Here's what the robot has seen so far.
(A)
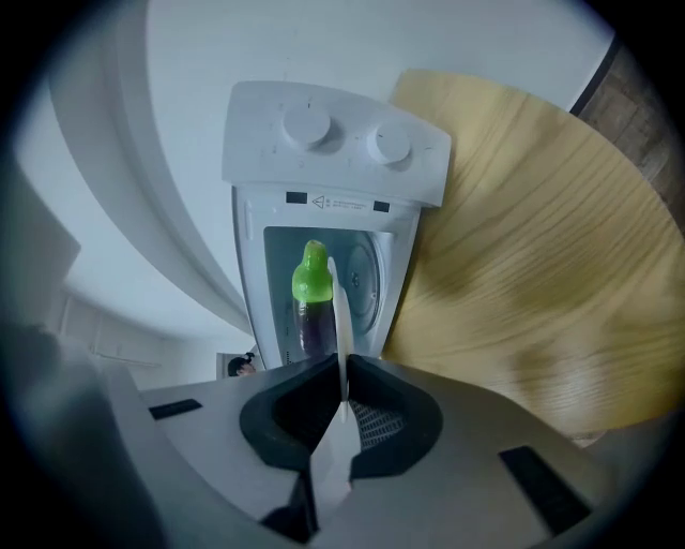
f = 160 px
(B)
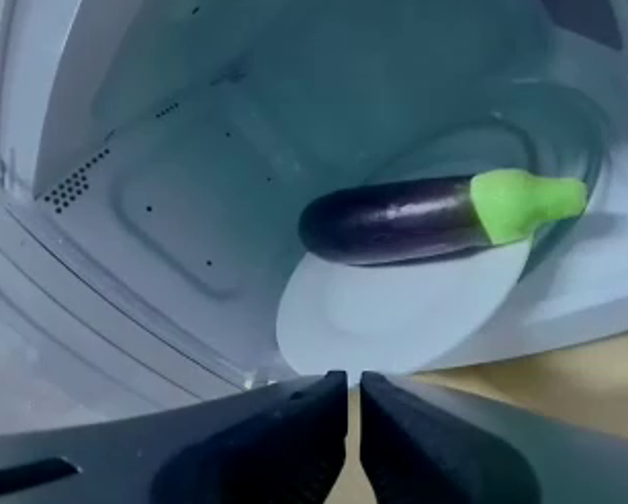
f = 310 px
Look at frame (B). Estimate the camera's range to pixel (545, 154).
Roughly 5.5 inches.

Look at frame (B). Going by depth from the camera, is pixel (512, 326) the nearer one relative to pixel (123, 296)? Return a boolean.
True

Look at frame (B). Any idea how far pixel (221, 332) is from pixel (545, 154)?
Roughly 9.7 inches.

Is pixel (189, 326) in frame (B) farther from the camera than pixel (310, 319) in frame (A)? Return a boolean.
True

